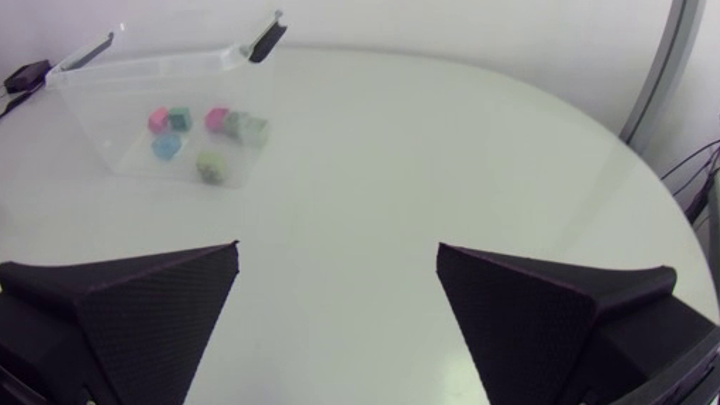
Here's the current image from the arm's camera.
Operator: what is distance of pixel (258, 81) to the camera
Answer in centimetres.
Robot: 32.6 centimeters.
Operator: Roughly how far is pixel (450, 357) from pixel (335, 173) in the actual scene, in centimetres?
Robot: 24.5 centimeters.
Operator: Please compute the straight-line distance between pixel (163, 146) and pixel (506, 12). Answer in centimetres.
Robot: 68.5 centimeters.
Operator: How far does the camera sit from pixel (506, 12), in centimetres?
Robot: 55.1 centimeters.
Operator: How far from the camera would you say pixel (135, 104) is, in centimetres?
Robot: 26.1 centimeters.
